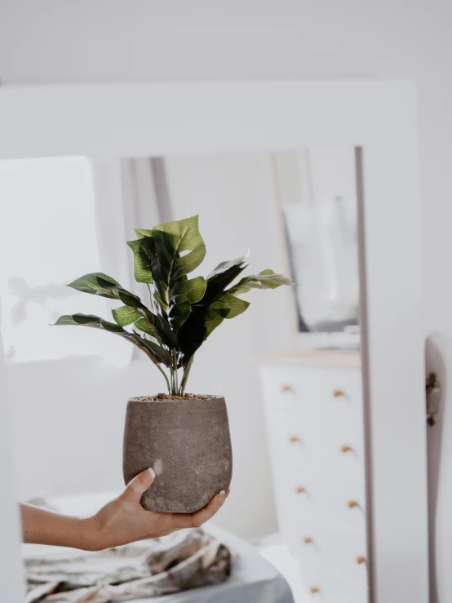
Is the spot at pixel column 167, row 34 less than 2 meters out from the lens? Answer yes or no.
yes

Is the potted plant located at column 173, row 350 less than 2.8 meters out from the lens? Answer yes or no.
yes

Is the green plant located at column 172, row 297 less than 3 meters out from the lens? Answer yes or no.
yes

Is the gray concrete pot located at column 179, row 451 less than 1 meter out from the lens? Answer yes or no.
no

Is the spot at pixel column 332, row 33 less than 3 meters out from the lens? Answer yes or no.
yes

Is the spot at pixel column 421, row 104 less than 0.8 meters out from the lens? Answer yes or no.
no

